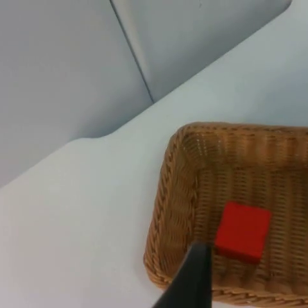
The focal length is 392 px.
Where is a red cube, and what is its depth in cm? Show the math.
Pixel: (242, 230)
Endpoints: (235, 258), (249, 205)
Size in the image = √((249 - 235)² + (258 - 205)²) = 55 px
Real size ≈ 6.1 cm
Distance from the camera = focal length · real size / size in the image = 392 · 6.1 / 55 = 43.5 cm
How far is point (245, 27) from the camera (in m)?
0.627
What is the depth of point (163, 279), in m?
0.391
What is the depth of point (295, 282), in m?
0.429
